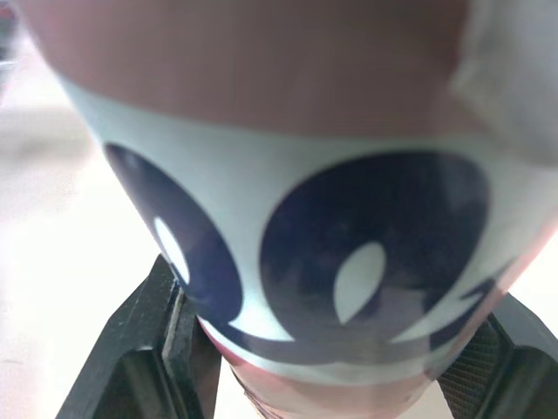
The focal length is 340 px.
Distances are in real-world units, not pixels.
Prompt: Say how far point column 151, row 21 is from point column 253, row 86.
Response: Roughly 14 mm in a straight line.

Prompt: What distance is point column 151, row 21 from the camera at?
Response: About 39 mm.

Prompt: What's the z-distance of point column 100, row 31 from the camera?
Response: Somewhere near 41 mm.

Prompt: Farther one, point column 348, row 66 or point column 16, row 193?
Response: That would be point column 16, row 193.

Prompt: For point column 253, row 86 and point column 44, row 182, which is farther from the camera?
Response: It's point column 44, row 182.

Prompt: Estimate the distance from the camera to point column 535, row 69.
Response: I'd estimate 40 mm.

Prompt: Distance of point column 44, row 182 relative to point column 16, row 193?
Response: Looks like 18 mm.

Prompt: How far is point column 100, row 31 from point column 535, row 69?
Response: Approximately 52 mm.

